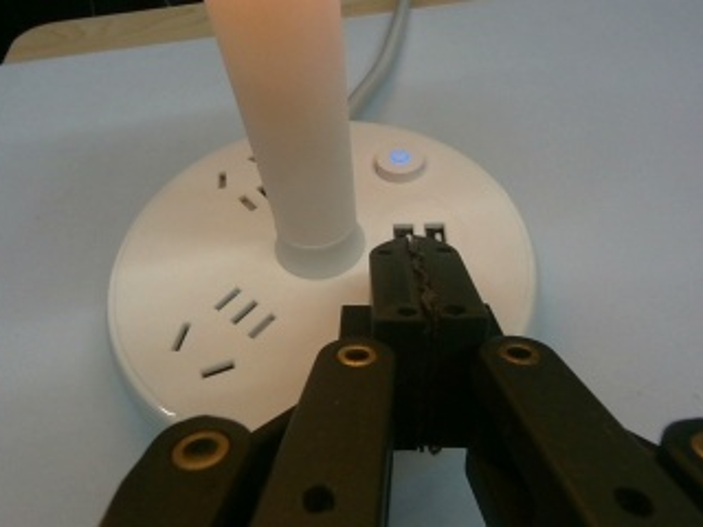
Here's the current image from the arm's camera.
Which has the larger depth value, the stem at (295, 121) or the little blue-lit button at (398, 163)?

little blue-lit button

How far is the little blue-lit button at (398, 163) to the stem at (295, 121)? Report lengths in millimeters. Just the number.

62

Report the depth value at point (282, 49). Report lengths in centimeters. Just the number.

7.9

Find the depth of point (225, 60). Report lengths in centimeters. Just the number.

8.5

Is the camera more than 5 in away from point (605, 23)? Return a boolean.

True

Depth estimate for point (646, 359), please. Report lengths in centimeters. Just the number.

13.7

